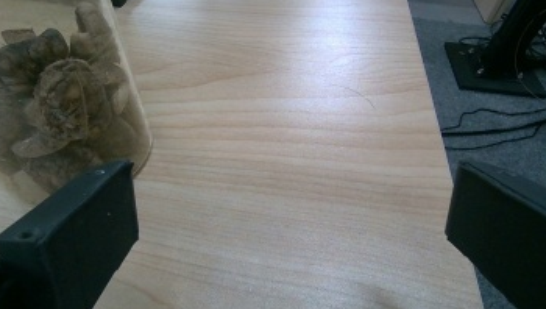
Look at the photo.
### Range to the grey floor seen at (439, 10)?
166.5 centimetres

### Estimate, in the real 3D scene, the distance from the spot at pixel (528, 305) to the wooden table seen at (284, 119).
11.9 centimetres

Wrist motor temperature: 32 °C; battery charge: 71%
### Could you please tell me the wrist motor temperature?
The wrist motor temperature is 32 °C.

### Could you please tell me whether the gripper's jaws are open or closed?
The gripper's jaws are open, with a wide gap between them.

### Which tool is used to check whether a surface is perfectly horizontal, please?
A spirit level.

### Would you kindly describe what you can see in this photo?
The photo looks down at a light wooden tabletop, with two dark gripper fingers at the lower edges. On the left is a see-through container of brown, dried-looking pieces. On the right, beyond the table, there is a grey floor with black cables and a black stand.

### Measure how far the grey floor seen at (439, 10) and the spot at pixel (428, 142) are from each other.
181.5 centimetres

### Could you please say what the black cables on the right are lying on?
The black cables are lying on the grey floor beside the table.

